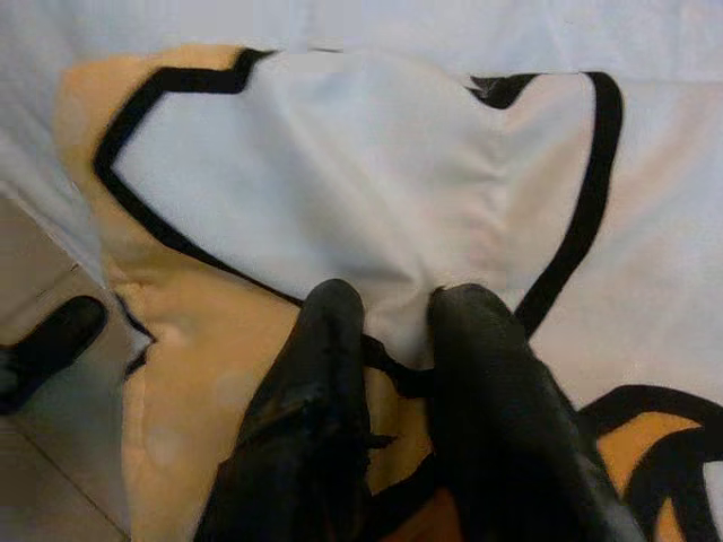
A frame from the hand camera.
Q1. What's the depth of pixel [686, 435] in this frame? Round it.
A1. Roughly 9 centimeters.

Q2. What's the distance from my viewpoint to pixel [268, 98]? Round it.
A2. Maybe 9 centimeters.

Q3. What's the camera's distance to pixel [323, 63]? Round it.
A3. Close to 10 centimeters.

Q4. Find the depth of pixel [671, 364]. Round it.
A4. Roughly 9 centimeters from the viewpoint.

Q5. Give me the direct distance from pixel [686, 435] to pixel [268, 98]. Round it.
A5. Straight line: 11 centimeters.

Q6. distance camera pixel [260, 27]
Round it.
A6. The camera is 11 centimeters from pixel [260, 27].

